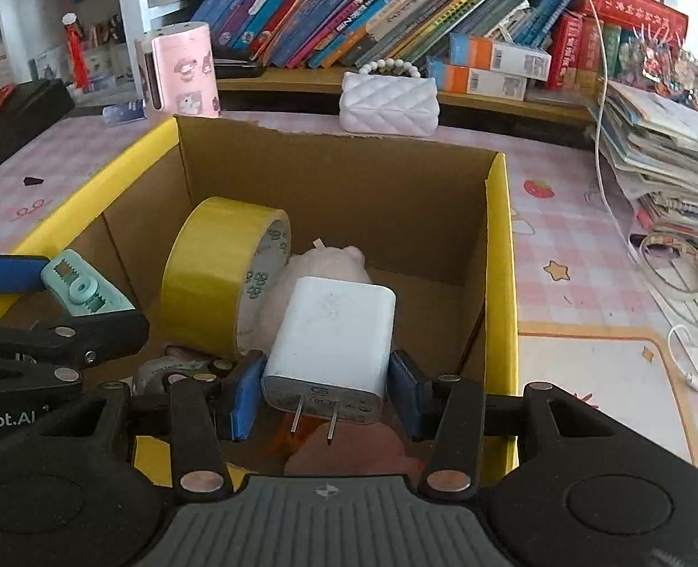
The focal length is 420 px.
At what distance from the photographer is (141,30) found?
48.7 cm

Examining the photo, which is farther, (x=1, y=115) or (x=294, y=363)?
(x=1, y=115)

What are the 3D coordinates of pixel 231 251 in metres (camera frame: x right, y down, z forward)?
(-0.057, -0.015, 0.197)

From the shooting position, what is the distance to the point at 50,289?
16.2 cm

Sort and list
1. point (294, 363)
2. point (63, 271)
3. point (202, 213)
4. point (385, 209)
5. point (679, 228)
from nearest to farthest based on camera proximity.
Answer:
point (294, 363) → point (63, 271) → point (202, 213) → point (385, 209) → point (679, 228)

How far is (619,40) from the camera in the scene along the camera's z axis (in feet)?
1.628

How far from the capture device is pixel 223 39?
1.869ft

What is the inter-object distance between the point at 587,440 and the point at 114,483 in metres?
0.079

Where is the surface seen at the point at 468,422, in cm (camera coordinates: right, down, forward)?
(2.3, 2.7, 7.6)

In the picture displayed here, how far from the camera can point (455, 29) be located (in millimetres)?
514

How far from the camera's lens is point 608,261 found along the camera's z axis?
0.347 metres

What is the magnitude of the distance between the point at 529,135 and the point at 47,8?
104.4 centimetres

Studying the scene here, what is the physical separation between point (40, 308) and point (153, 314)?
0.108 meters

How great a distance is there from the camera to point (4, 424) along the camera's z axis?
7.3 centimetres

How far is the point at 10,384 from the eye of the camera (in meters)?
0.076

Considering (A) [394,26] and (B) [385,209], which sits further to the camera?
(A) [394,26]

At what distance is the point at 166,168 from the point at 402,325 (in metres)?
0.206

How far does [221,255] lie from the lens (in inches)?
7.71

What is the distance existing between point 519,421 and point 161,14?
0.699 metres

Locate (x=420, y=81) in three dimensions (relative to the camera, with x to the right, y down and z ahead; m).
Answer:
(0.095, -0.258, 0.493)

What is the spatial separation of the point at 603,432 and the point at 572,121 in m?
0.590

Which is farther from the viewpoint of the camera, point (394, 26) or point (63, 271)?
point (394, 26)

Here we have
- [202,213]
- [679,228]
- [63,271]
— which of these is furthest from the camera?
[679,228]
